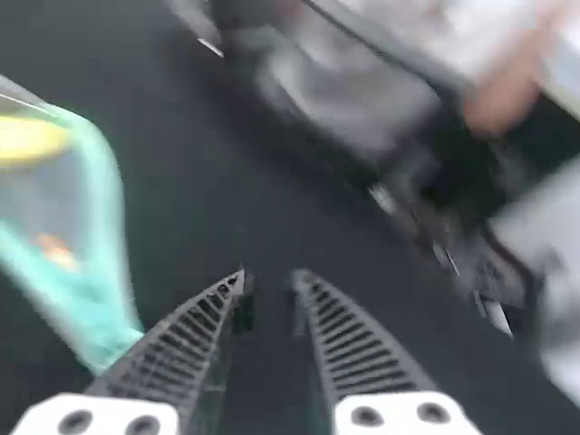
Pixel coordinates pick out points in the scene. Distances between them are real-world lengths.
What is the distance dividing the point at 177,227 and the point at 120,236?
55 mm

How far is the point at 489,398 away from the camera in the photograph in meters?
0.445

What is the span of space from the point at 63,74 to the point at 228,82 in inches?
8.26

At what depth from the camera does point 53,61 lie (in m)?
0.493

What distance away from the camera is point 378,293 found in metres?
0.472

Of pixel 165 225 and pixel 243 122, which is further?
pixel 243 122

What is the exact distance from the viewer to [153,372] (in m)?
0.086

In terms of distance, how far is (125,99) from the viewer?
0.501 metres

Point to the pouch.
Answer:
(77, 249)

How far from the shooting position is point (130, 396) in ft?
0.260

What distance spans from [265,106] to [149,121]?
0.173 m

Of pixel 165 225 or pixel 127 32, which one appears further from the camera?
pixel 127 32

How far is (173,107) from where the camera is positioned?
52.2 cm

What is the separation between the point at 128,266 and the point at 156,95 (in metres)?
0.245

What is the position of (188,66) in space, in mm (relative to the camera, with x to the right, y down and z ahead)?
(-136, -203, 579)

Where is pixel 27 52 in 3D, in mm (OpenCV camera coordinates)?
(-303, -188, 486)

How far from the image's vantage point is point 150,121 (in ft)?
1.619
